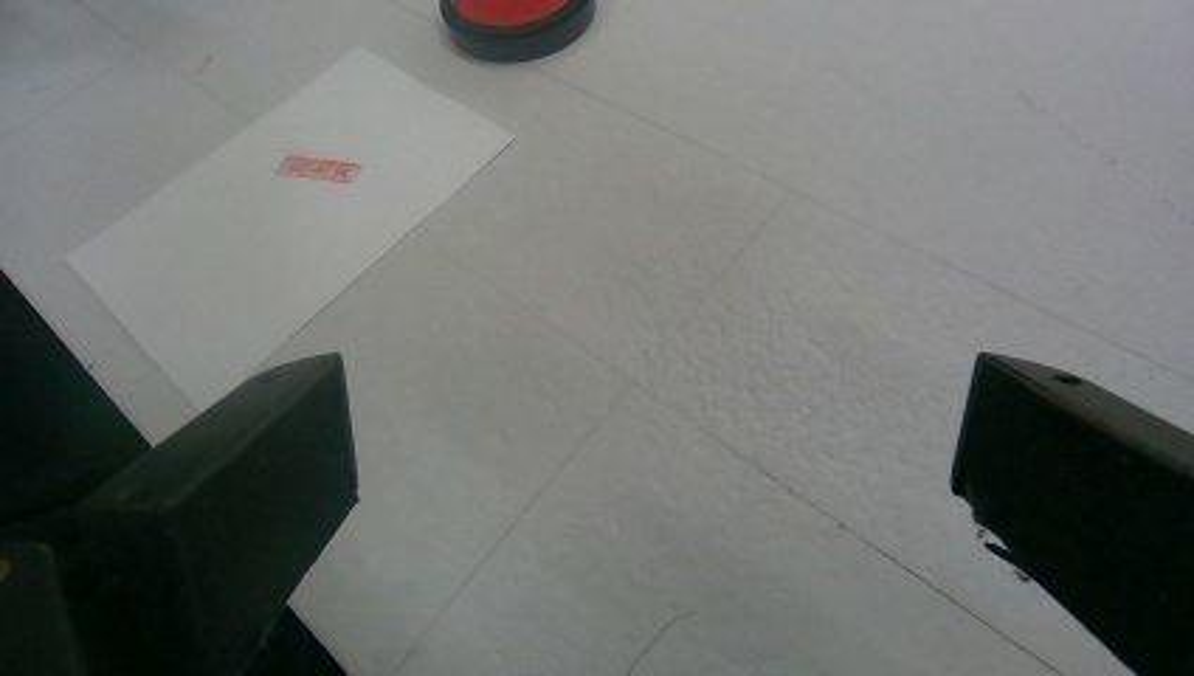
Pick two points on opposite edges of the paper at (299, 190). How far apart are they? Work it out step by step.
Actual size ≈ 14.6 cm
Endpoints: (136, 335), (419, 85)
Apparent size = √((419 - 136)² + (335 - 85)²) = 378 px
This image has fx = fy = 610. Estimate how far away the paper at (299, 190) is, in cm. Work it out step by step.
Distance from the camera = focal length × actual size / apparent size = 610 × 14.6 / 378 = 23.6 cm
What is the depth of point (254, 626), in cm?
6.9
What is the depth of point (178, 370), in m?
0.205
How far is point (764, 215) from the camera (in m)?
0.210
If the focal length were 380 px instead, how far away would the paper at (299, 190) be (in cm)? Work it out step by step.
Distance from the camera = focal length × actual size / apparent size = 380 × 14.6 / 378 = 14.7 cm
